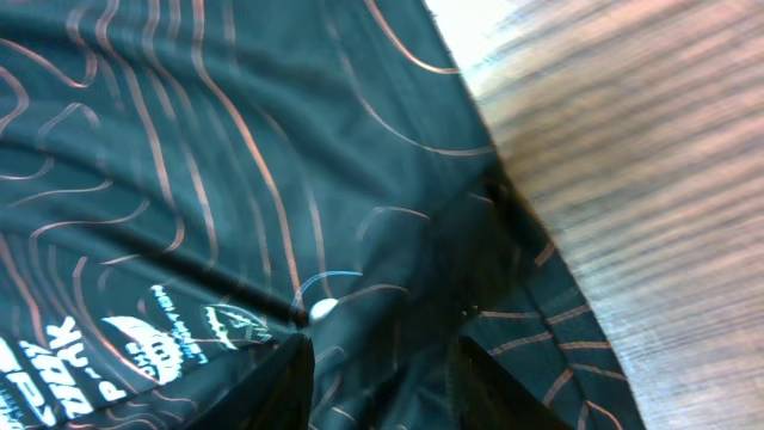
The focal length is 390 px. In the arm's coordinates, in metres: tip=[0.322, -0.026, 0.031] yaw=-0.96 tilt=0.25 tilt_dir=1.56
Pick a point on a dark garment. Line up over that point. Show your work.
Dark garment: pixel (251, 172)
Spot straight below the gripper: (401, 286)
Offset right in the picture ≈ -0.054 m
Offset up in the picture ≈ 0.036 m
Picture right, in the arm's axes = (cos(yaw), sin(yaw)) = (cos(-0.96), sin(-0.96)) = (0.574, -0.819)
Picture up, in the arm's axes = (-sin(yaw), cos(yaw)) = (0.819, 0.574)
Move = offset right * picture right + offset up * picture up = -0.054 * (0.574, -0.819) + 0.036 * (0.819, 0.574) = (-0.002, 0.065) m
Goal = tip + move = (0.322, -0.026) + (-0.002, 0.065) = (0.320, 0.039) m
Length of the move = sqrt((-0.002)^2 + 0.065^2) = 0.065 m
Lined up before moving (within 0.02 m)? 0.065 >= 0.02, so no
